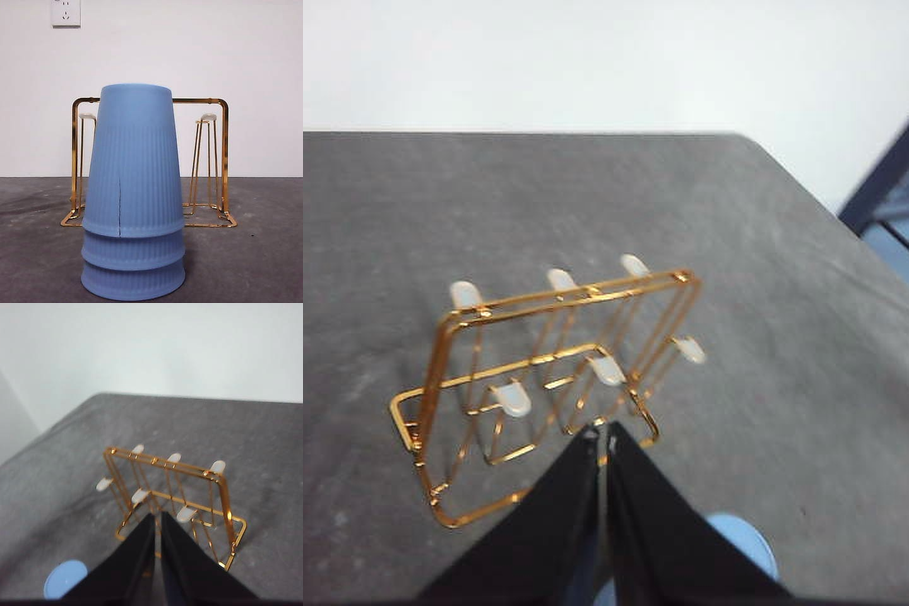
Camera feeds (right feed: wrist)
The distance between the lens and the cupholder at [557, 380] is five hundred ninety-four millimetres.
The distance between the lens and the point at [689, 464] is five hundred eighty-one millimetres.
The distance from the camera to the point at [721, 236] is eight hundred ninety-eight millimetres.
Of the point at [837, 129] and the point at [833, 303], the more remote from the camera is the point at [837, 129].
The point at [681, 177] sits nine hundred eighty-six millimetres from the camera.
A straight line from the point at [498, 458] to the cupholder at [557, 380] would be one hundred eleven millimetres long.
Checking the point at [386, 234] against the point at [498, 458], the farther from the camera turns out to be the point at [386, 234].
